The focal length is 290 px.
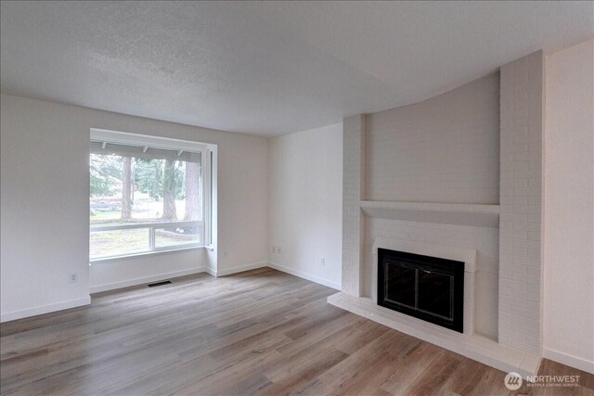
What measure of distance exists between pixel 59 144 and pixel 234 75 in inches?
96.4

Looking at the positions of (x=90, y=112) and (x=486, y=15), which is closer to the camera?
(x=486, y=15)

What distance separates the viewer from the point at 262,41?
2.00m

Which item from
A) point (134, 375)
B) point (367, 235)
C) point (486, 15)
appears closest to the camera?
point (486, 15)

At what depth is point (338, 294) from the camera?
3.79 metres

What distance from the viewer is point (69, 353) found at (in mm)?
2490

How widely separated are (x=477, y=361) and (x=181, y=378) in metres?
2.43

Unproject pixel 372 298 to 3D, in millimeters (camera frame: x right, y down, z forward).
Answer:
(947, 1255, 3572)

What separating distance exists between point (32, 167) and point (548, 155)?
16.9 ft

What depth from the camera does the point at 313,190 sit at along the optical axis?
4602 millimetres

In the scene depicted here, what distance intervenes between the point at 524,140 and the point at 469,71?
764 millimetres

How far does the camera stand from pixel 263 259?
544 cm

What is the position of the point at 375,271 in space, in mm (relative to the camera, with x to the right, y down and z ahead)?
(970, 907, 3527)

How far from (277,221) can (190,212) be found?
1537 mm

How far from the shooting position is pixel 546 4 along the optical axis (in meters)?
1.66

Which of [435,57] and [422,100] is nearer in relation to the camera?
[435,57]

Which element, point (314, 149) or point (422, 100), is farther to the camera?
point (314, 149)

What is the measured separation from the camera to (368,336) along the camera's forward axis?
286 centimetres

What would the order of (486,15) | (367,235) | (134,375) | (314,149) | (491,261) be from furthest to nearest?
1. (314,149)
2. (367,235)
3. (491,261)
4. (134,375)
5. (486,15)

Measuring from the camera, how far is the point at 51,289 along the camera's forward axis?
337 centimetres

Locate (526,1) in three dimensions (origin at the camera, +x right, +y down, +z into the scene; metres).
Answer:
(1.32, -1.13, 1.63)

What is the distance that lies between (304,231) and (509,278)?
9.38ft

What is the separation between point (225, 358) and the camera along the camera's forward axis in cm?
246
